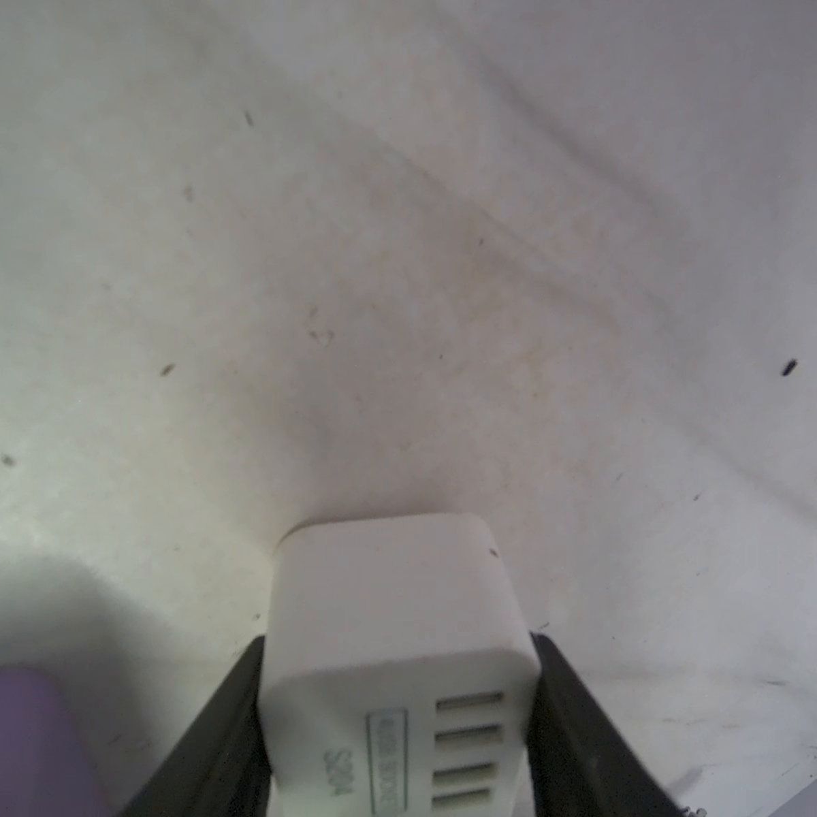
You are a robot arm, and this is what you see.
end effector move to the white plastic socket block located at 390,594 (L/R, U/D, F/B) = left by 0.003 meters; up by 0.021 meters; back by 0.003 meters
